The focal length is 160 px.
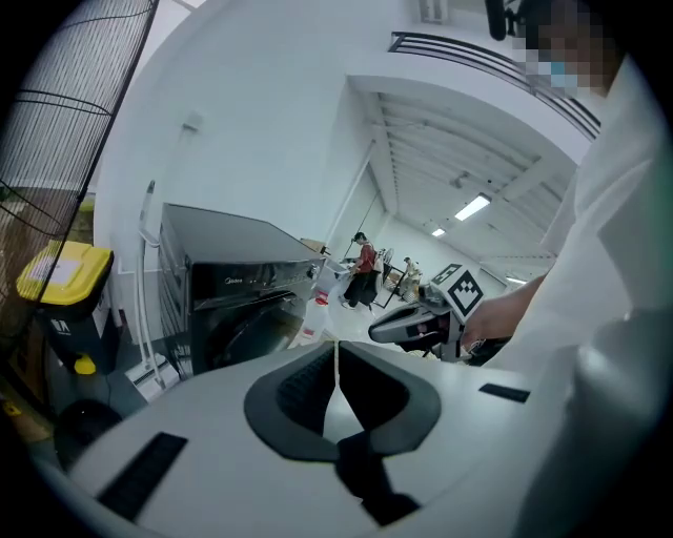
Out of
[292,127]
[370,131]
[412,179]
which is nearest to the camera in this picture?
[292,127]

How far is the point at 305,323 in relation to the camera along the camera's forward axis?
4.168 ft

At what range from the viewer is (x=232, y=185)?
84.2 cm

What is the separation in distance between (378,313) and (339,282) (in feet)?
5.699

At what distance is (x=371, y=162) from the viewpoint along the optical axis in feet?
8.698

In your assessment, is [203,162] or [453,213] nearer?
[203,162]

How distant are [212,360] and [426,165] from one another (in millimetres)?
3266

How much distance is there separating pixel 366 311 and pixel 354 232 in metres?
1.890

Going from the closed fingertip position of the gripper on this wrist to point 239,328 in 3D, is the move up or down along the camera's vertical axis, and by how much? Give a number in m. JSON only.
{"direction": "down", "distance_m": 0.143}

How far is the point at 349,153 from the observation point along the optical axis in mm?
1731

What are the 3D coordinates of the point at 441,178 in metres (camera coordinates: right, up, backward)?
(1.811, 1.529, -2.225)

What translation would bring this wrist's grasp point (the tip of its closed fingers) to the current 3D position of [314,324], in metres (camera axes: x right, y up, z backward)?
(-0.184, -0.434, -1.178)

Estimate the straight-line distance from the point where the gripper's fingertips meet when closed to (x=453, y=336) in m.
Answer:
0.199

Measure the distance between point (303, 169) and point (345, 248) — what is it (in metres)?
2.630

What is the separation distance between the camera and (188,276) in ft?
0.845

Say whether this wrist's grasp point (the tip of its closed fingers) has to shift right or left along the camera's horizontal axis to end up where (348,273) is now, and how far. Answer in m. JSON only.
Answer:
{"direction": "right", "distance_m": 0.172}

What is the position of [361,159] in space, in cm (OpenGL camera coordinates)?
(36.8, 156.3, -202.7)

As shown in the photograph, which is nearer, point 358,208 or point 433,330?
point 433,330

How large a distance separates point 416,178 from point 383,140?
113.0 centimetres

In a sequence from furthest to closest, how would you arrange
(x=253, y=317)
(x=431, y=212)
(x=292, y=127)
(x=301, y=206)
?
(x=431, y=212) > (x=301, y=206) > (x=292, y=127) > (x=253, y=317)

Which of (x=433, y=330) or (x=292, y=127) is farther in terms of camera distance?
(x=292, y=127)

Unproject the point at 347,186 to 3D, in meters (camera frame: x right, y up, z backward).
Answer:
(0.167, 1.149, -2.118)

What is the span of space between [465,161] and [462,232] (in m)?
2.827

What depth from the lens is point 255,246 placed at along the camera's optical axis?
0.477m

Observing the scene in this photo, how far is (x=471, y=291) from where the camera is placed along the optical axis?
19.6cm

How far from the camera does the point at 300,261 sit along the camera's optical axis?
0.559m

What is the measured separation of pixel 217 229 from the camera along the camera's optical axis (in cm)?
44.6
